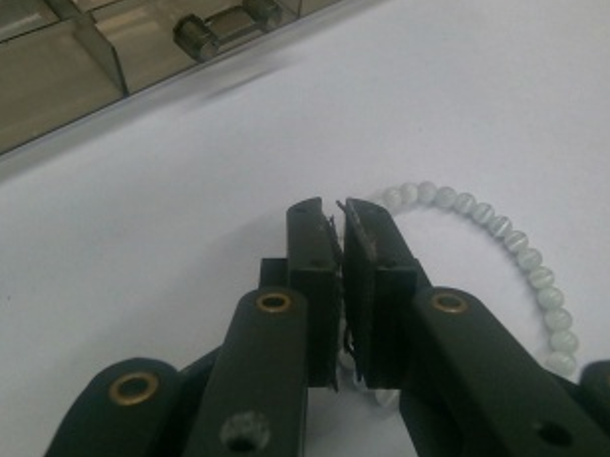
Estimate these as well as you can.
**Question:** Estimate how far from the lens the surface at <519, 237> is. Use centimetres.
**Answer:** The surface at <519, 237> sits about 12.2 cm away.

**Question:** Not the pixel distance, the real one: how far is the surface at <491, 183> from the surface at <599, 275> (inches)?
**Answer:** 1.5 in

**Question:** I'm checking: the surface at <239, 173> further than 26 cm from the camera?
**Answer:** No

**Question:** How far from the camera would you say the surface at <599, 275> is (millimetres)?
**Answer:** 119 mm from the camera.

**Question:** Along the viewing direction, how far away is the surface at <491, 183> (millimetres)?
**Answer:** That's 132 mm.

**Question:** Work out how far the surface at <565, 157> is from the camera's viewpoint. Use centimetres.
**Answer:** Roughly 14.1 cm.

